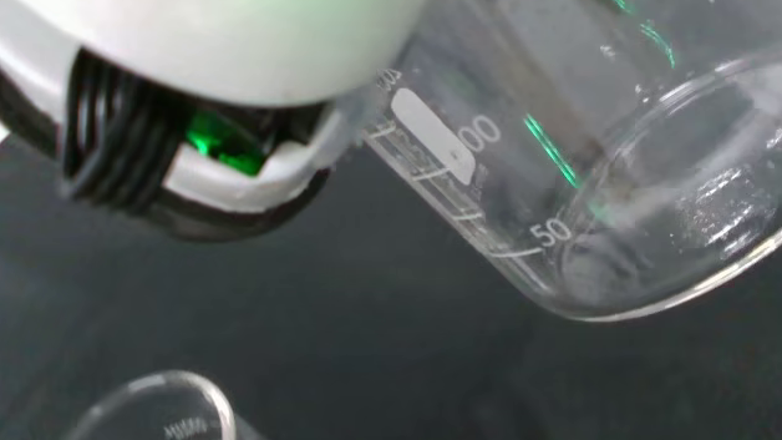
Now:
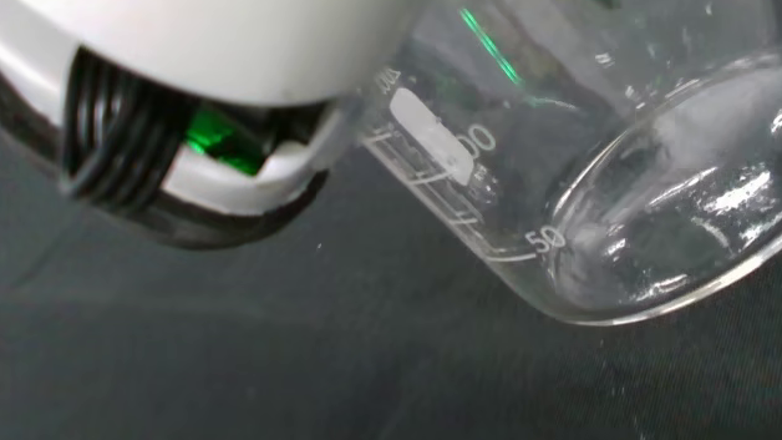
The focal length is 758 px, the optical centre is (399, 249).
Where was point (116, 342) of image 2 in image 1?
[287, 270]
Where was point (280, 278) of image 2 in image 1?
[426, 245]
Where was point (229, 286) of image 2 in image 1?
[382, 243]
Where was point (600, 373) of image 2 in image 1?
[672, 357]
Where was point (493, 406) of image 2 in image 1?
[595, 367]
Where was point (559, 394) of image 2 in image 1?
[642, 366]
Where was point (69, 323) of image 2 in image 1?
[240, 247]
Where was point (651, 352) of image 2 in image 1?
[707, 349]
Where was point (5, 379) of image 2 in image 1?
[189, 283]
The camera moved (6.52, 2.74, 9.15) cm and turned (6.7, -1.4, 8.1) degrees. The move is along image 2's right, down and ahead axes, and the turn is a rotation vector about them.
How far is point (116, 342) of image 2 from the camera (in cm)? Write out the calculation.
Match in image 1: (287, 270)
Lens distortion: small
With the camera's turn undone = (287, 270) rotated by (-6.7, 1.4, -8.1) degrees = (315, 373)
Disparity in x = 315 − 116 = 199 px
Pixels from centre = 315 − 399 = -84 px
Depth = (focal length × move right − pixels from centre × move ahead) / disparity = (758 × 6.52 − (-84) × 9.15) / 199 = (4942.16 − (-768.6)) / 199 = 5710.76 / 199 = 28.7 cm
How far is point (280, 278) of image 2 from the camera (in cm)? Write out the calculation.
Match in image 1: (426, 245)
Lens distortion: small
With the camera's turn undone = (426, 245) rotated by (-6.7, 1.4, -8.1) degrees = (450, 329)
Disparity in x = 450 − 280 = 170 px
Pixels from centre = 450 − 399 = 51 px
Depth = (focal length × move right − pixels from centre × move ahead) / disparity = (758 × 6.52 − 51 × 9.15) / 170 = (4942.16 − 466.65) / 170 = 4475.51 / 170 = 26.3 cm
